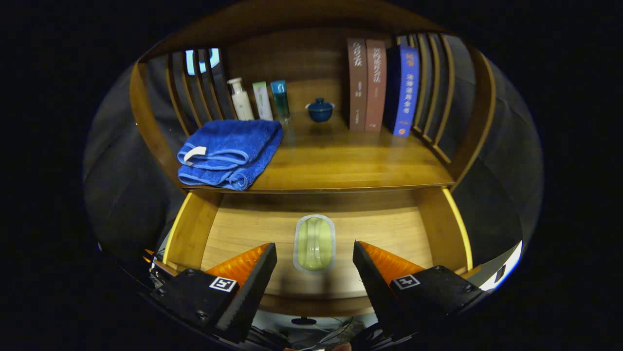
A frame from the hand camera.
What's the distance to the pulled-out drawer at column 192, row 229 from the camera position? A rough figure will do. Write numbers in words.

twenty-five centimetres

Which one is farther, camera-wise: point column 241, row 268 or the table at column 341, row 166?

the table at column 341, row 166

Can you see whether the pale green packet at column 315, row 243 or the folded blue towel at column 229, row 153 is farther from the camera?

the pale green packet

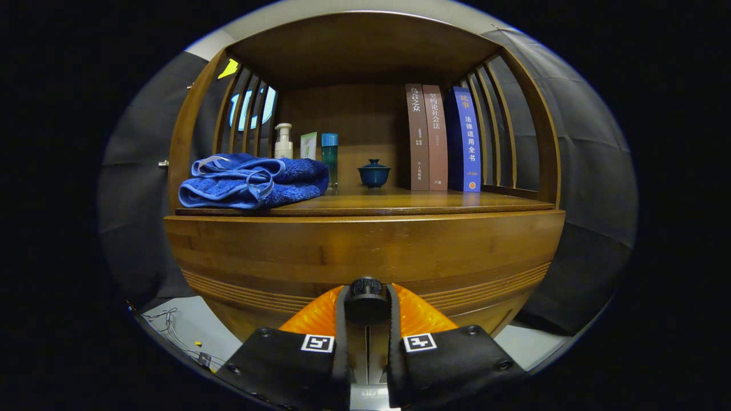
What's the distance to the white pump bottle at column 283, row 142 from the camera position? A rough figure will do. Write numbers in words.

thirty-seven centimetres

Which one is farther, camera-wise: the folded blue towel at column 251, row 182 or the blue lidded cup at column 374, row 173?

the blue lidded cup

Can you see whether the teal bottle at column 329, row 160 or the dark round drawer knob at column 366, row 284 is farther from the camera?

the teal bottle

